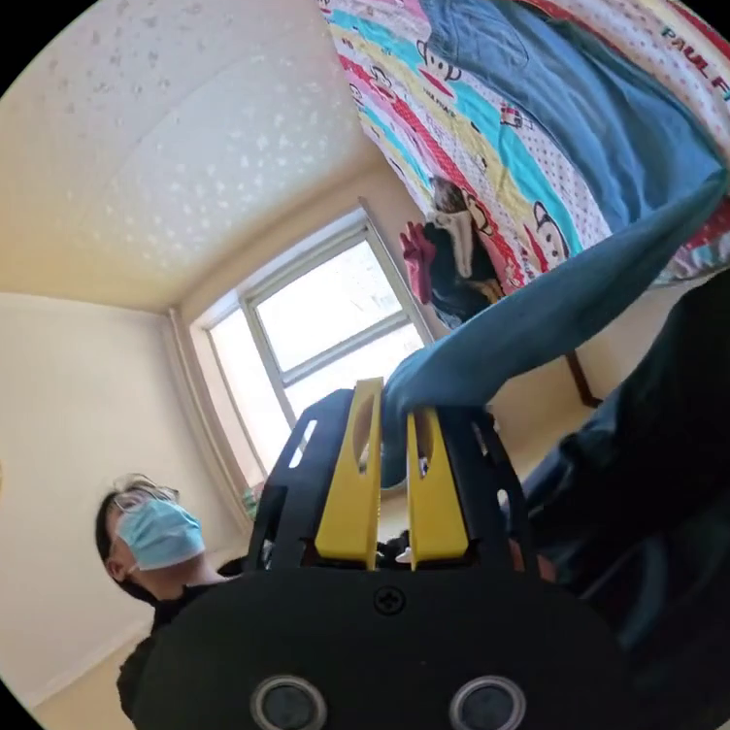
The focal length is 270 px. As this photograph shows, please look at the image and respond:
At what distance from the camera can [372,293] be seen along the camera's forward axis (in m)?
1.849

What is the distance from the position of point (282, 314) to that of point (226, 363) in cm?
72.7

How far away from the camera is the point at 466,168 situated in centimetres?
61.9

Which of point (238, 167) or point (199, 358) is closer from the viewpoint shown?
point (238, 167)

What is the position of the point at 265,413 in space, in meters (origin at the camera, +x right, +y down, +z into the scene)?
(-0.839, 0.387, 2.186)

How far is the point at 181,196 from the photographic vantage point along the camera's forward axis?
1246mm

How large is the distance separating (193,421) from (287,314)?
4.000 ft

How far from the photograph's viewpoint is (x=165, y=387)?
1.956 metres

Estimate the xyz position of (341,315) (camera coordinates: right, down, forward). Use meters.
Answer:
(-0.171, -0.355, 1.924)

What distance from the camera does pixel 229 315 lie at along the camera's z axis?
7.340 ft

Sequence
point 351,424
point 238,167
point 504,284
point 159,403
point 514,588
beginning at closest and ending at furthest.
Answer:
1. point 514,588
2. point 351,424
3. point 504,284
4. point 238,167
5. point 159,403

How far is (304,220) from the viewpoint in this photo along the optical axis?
1.783 metres

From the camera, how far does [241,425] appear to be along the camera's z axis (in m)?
2.248

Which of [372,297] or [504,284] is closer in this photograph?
[504,284]

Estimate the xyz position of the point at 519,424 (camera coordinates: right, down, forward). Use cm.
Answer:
(98.9, 36.8, 153.8)

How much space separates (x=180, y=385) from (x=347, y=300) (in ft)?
5.283

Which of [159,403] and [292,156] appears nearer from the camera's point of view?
[292,156]

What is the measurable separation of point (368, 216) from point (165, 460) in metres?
2.269

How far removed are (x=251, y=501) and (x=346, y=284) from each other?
181.0 cm

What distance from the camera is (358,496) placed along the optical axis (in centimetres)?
6.9

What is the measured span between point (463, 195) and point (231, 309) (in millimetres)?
2042

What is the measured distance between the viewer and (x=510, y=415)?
1555 millimetres

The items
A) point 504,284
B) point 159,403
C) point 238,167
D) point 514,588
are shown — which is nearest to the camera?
point 514,588
